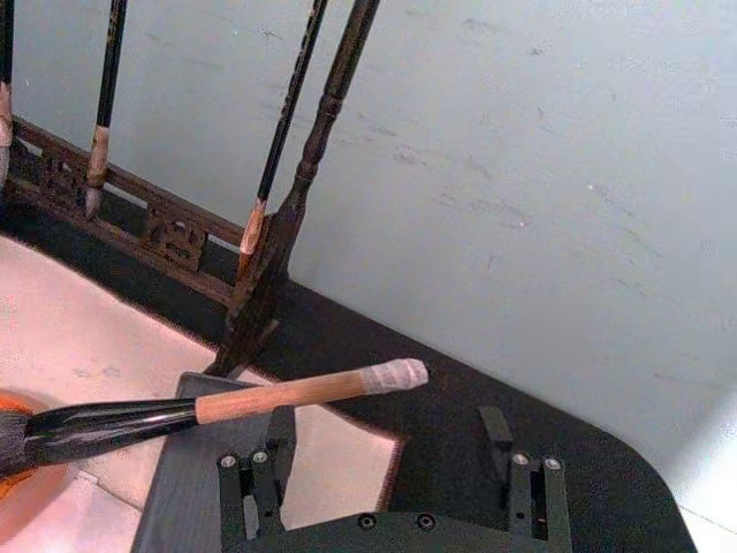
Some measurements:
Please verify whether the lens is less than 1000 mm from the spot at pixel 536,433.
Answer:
yes
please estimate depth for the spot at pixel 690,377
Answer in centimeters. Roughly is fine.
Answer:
42 cm
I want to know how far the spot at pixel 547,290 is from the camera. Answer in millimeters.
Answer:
430 mm
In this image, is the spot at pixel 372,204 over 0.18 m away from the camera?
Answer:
yes
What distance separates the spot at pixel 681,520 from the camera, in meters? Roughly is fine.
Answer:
0.38 m
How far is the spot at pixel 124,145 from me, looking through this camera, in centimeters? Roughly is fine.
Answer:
50 cm
